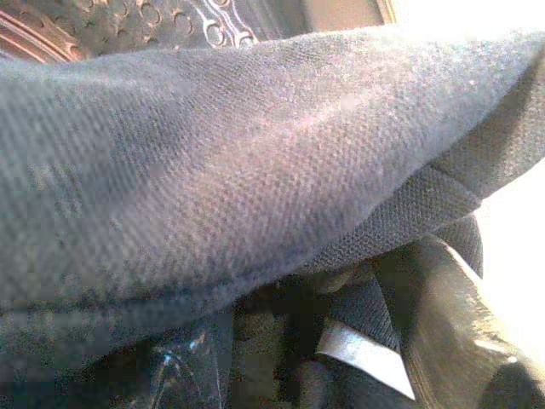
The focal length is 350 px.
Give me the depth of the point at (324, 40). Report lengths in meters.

0.070 m

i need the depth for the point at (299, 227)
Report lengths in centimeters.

5.3 cm

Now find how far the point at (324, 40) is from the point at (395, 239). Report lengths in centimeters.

4.2 cm

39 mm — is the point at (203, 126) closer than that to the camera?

No

